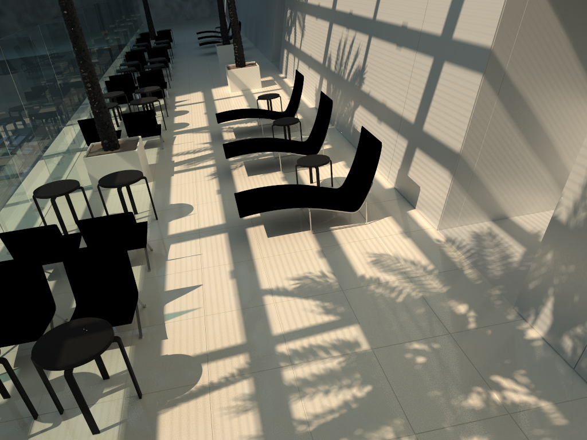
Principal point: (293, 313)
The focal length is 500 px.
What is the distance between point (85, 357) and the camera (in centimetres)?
409

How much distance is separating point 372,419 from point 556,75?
484 centimetres

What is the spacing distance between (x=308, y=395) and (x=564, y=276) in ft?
8.52

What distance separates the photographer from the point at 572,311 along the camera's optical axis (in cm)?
451

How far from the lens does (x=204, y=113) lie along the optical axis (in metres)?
13.9

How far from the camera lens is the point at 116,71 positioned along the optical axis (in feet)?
53.0

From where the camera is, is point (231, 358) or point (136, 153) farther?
point (136, 153)

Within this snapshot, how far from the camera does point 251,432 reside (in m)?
4.27

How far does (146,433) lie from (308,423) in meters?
1.43

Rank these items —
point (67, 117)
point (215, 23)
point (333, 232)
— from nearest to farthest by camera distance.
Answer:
1. point (333, 232)
2. point (67, 117)
3. point (215, 23)

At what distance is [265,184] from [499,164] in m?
4.05

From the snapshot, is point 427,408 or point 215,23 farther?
point 215,23

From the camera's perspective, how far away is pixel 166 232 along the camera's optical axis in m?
7.73

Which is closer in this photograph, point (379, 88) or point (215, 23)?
point (379, 88)

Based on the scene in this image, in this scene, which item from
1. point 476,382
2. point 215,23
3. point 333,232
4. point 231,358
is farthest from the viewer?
point 215,23

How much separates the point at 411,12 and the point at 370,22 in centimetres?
192

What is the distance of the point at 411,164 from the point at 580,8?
8.95ft

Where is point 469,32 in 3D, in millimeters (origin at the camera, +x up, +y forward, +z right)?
(3423, 6106, 2154)

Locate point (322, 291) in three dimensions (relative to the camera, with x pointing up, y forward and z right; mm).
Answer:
(250, 5942, 344)

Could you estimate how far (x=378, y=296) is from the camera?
5.75 metres

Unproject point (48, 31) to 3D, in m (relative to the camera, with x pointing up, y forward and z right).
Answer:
(5.94, 10.55, -5.17)

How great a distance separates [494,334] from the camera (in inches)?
197

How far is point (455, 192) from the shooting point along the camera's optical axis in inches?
261
